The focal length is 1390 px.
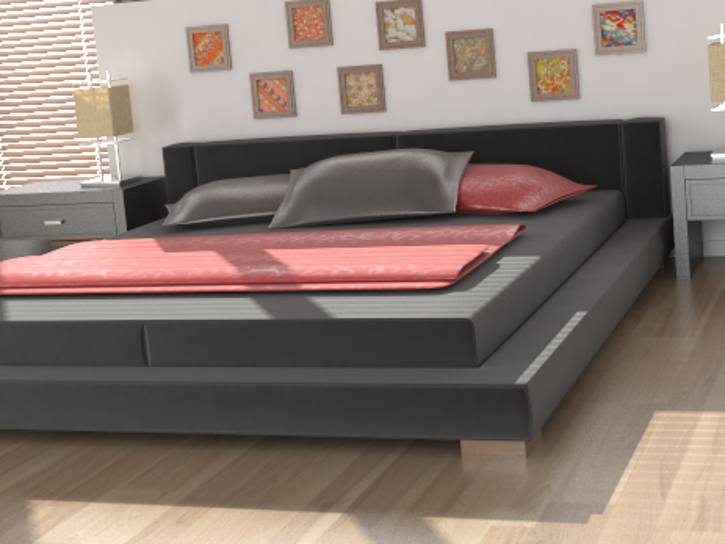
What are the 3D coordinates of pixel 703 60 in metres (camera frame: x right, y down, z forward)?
(1.32, -0.82, 5.32)

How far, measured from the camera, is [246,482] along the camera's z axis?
334 centimetres

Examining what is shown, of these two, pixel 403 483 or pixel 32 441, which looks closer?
pixel 403 483

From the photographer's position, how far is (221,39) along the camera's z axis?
602 centimetres

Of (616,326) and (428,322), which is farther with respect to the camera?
(616,326)

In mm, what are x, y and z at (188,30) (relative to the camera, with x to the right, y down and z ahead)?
(-761, -1056, 6053)

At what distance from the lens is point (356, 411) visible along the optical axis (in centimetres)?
340

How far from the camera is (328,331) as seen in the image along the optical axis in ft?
11.7

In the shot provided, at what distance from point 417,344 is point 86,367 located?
947 mm

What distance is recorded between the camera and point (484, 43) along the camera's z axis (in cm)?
561

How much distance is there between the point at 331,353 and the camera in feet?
11.7

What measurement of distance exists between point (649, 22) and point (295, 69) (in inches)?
60.0

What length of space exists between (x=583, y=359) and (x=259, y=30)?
2717mm

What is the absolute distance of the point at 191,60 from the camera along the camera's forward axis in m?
6.08

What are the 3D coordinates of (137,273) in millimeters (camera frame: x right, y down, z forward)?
(-675, 3, 4192)

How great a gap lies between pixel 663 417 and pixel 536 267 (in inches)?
27.4

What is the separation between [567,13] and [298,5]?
1.16 m

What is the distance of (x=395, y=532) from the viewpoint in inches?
116

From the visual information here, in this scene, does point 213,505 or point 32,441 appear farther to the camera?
point 32,441

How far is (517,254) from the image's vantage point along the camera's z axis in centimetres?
419

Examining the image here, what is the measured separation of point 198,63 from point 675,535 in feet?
12.6

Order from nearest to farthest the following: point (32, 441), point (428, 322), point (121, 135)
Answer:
point (428, 322), point (32, 441), point (121, 135)

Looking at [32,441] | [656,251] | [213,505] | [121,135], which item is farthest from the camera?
[121,135]
